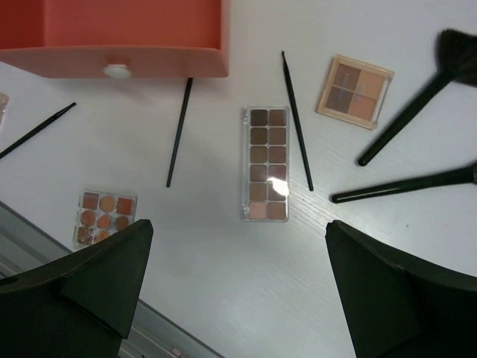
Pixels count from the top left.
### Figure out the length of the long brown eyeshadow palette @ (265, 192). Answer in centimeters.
12.8

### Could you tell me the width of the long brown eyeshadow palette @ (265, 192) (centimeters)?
5.1

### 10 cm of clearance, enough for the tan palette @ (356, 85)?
Yes.

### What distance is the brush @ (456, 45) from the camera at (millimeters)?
320

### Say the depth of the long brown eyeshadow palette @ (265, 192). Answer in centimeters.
33.1

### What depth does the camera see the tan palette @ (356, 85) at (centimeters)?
32.7

